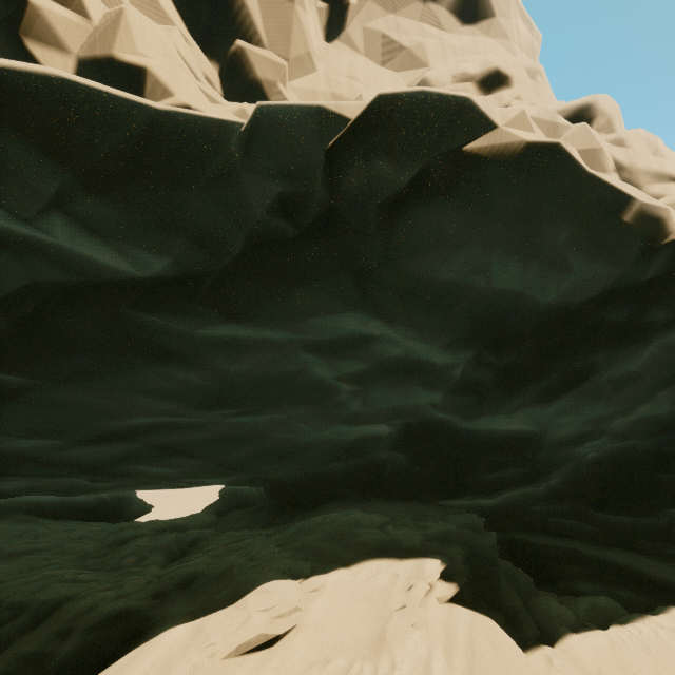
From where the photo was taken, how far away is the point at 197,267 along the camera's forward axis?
4520 millimetres

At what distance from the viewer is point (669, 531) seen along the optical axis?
11742mm

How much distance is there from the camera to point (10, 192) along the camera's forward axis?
10.7 feet

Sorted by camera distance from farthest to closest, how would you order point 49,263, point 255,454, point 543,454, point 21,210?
1. point 543,454
2. point 255,454
3. point 49,263
4. point 21,210

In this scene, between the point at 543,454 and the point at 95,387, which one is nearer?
the point at 95,387

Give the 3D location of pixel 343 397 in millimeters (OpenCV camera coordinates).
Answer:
(133, 1368, 7750)

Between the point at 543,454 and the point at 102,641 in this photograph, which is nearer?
the point at 102,641

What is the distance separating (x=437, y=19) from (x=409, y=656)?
2597 cm

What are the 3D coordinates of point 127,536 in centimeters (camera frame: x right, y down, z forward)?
(-596, 563, 955)

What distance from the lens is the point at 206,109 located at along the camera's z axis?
881 centimetres

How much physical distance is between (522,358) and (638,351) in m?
2.32

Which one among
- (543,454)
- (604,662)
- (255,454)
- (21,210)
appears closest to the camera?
(21,210)

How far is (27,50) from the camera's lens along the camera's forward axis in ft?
27.2

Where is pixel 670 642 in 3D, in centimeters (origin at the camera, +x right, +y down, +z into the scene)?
(532, 488, 540)

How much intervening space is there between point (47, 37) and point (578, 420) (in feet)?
54.0

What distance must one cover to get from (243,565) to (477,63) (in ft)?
39.7

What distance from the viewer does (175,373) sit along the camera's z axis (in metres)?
5.52

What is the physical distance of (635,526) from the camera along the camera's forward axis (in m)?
12.1

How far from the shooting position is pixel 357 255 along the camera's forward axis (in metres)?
4.38

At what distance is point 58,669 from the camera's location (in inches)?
168

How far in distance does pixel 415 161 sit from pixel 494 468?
8840mm

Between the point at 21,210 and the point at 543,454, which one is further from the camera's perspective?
the point at 543,454

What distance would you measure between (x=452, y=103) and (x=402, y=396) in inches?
231
